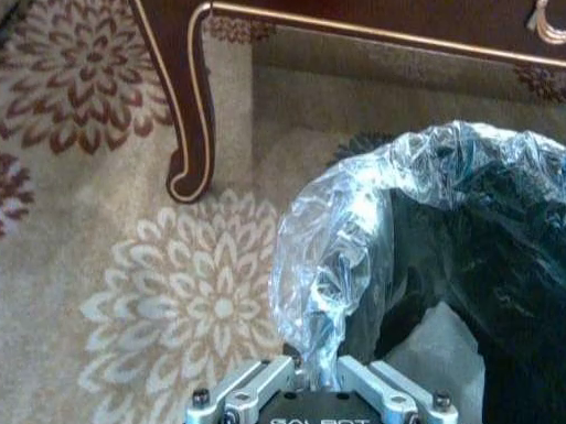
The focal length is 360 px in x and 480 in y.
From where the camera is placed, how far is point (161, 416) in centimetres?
51.3

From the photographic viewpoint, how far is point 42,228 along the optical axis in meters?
0.652

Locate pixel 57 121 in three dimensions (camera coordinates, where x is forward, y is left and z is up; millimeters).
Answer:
(799, 494, 148)

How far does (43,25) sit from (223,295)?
31.37 inches

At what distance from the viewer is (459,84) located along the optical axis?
1181 millimetres

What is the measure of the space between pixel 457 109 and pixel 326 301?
3.613 feet

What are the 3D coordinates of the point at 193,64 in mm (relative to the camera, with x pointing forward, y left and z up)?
(573, 140, 174)

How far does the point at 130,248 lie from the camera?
2.154 ft

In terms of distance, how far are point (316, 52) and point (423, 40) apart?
603mm

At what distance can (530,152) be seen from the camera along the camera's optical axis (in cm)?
20.3

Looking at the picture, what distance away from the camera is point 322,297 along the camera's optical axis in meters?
0.157

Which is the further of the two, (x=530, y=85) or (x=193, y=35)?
(x=530, y=85)

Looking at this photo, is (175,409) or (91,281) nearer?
(175,409)

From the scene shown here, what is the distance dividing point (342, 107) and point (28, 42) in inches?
32.33

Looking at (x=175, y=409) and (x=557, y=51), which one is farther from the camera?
(x=557, y=51)

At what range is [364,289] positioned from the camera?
16.4cm

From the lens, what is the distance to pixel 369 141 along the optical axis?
93.8 cm

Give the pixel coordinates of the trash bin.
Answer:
(506, 284)
